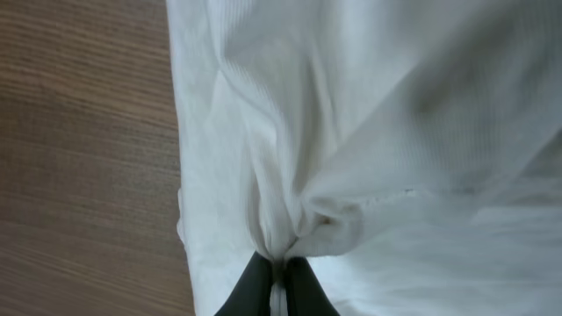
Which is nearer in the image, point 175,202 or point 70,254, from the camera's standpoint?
point 175,202

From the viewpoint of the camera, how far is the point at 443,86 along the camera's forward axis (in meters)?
0.098

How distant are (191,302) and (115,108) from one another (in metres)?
0.138

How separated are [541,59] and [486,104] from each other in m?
0.019

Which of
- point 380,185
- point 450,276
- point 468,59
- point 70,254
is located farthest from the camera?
point 70,254

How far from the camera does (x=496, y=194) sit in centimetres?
11.1

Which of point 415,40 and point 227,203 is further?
point 227,203

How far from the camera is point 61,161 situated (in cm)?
15.2

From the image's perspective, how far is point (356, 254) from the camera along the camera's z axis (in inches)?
5.45

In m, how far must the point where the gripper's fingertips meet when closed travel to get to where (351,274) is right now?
0.069

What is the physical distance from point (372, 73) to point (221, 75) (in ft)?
0.185

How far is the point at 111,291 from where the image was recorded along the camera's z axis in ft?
0.672

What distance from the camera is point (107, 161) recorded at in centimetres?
14.7

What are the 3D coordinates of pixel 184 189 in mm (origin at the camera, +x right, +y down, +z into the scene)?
(-49, 15, 144)

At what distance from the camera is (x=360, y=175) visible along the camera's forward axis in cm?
11.2

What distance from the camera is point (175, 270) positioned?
180mm

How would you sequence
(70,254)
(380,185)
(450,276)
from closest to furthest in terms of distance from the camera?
(380,185) < (450,276) < (70,254)

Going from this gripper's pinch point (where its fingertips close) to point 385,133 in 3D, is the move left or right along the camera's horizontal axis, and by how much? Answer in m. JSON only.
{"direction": "right", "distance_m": 0.039}

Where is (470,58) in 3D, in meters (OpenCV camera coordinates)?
(0.063, -0.033, 0.094)

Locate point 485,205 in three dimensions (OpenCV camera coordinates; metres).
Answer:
(0.083, 0.019, 0.115)

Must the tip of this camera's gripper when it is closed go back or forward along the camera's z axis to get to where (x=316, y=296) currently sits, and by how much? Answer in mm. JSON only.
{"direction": "back", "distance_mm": 33}

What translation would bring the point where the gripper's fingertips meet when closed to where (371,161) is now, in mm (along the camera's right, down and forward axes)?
(35, -33, 13)

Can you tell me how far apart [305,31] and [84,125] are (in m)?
0.115

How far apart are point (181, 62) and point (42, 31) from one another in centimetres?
6.3

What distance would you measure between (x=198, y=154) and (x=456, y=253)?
127mm

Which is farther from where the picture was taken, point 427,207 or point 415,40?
point 427,207

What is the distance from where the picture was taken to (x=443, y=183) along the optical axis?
0.356 feet
